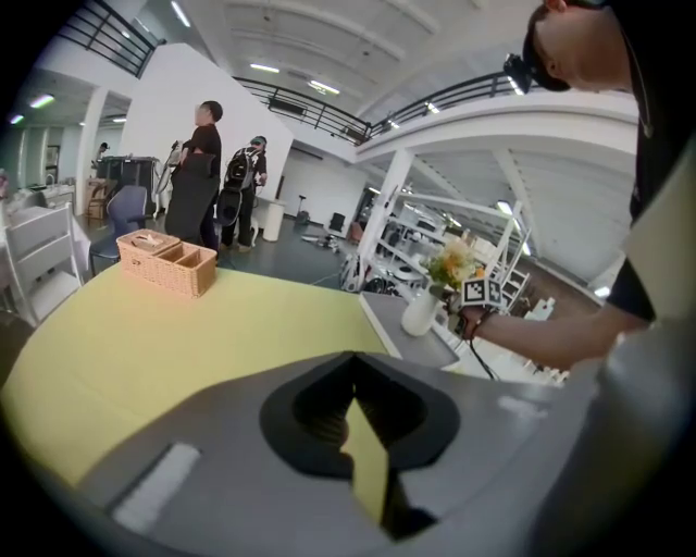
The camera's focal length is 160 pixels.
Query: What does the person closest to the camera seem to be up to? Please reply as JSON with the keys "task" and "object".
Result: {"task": "handling or placing an object at the table", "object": "white vase with flowers"}
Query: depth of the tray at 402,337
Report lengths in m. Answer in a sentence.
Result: The tray at 402,337 sits about 0.51 meters away.
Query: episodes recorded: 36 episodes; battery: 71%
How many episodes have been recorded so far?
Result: 36 episodes
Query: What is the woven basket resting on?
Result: The yellow-covered table.
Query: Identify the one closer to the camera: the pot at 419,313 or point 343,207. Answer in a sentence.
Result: The pot at 419,313 is the nearer one.
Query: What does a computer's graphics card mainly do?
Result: It renders images for display.
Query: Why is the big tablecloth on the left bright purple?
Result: It isn't purple; it's yellow.
